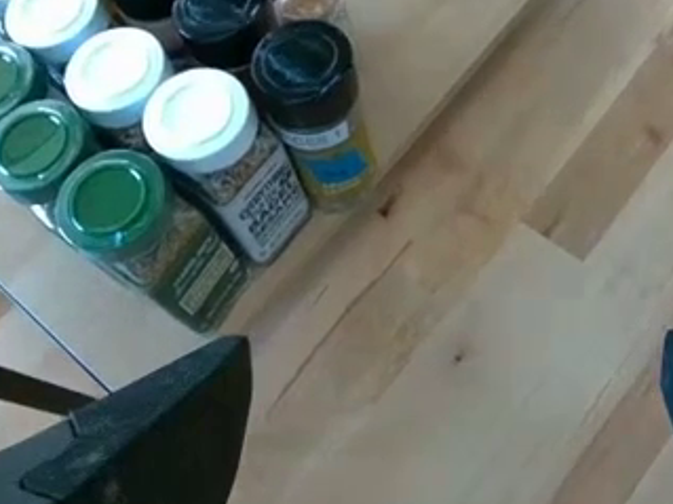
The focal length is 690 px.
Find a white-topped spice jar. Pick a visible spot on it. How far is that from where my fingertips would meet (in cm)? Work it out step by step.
Where the fingertips would meet: at (449, 365), depth ≈ 11.0 cm
White-topped spice jar: at (209, 138), depth ≈ 27.2 cm
Ahead = object depth - fingertip depth = 27.2 - 11.0 = 16.2 cm
Right of the fingertips ≈ -8.1 cm
Down from the fingertips ≈ -6.2 cm
Distance = sqrt(ahead^2 + right^2 + down^2) = sqrt(16.2^2 + (-8.1)^2 + (-6.2)^2) = 19.1 cm
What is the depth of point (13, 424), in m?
0.391
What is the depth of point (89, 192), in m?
0.263
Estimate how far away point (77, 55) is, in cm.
29.4
